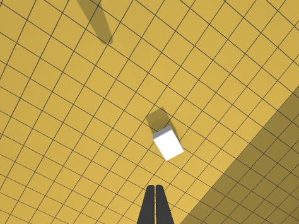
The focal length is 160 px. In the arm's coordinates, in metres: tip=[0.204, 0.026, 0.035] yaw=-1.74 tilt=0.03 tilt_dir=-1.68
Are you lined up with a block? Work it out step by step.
Block: pixel (168, 142)
Going straight down, the gripper lands at: (152, 144)
Gap right in the image ≈ 0.020 m
Gap up in the image ≈ 0.009 m
Image right, in the arm's axes = (cos(yaw), sin(yaw)) = (cos(-1.74), sin(-1.74)) = (-0.168, -0.986)
Image up, in the arm's axes = (-sin(yaw), cos(yaw)) = (0.986, -0.168)
Move = gap right * image right + gap up * image up = 0.020 * (-0.168, -0.986) + 0.009 * (0.986, -0.168) = (0.006, -0.021) m
New position = tip + move = (0.204, 0.026) + (0.006, -0.021) = (0.210, 0.005) m
Distance to move = sqrt(0.006^2 + (-0.021)^2) = 0.022 m
Lined up (within 0.02 m)? 0.022 >= 0.02, so no
